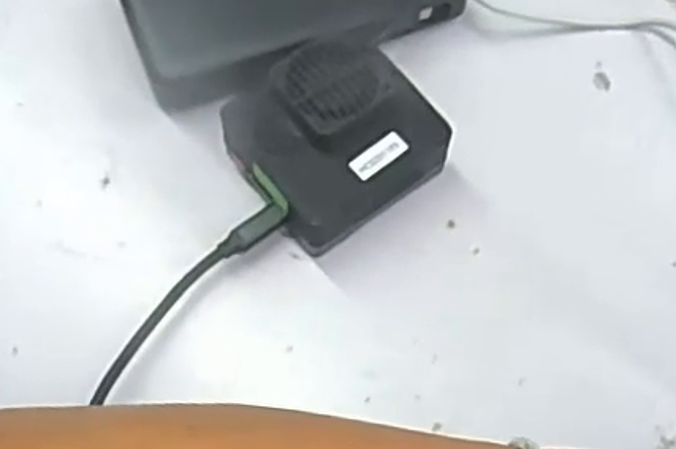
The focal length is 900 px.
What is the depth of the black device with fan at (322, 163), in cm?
39.4
